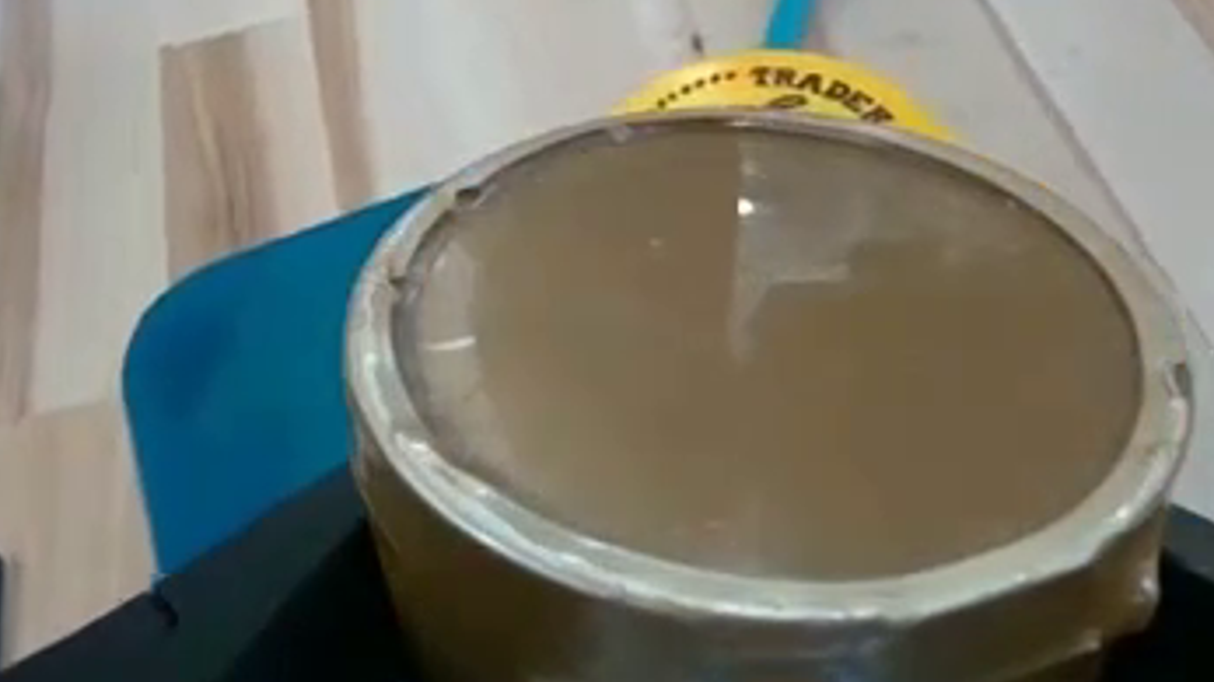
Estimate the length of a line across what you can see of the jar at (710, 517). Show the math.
Physical size ≈ 5.1 cm
Opposite edges: (372, 517), (1163, 517)
Apparent size = 1163 − 372 = 791 px
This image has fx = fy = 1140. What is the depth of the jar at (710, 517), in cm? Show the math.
Depth = focal length × physical size / apparent size = 1140 × 5.1 / 791 = 7.4 cm
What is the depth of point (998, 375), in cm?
8.0
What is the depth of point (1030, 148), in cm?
27.2
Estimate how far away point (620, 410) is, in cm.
7.9
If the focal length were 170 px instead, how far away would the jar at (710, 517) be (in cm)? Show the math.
Depth = focal length × physical size / apparent size = 170 × 5.1 / 791 = 1.1 cm
